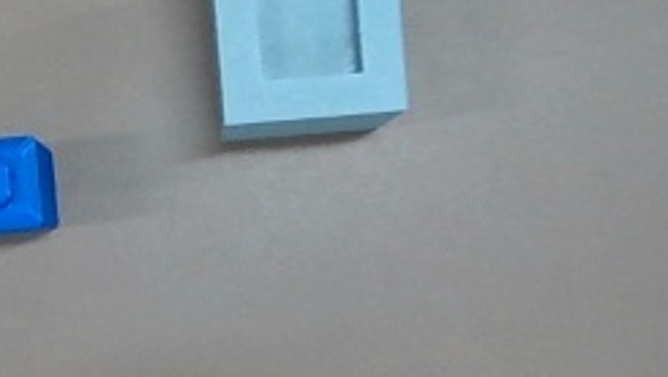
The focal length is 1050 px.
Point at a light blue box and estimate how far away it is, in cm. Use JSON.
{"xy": [306, 34], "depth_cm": 51.6}
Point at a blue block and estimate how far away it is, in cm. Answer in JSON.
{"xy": [1, 187], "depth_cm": 51.5}
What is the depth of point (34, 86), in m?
0.583
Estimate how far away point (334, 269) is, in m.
0.592
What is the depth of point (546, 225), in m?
0.593
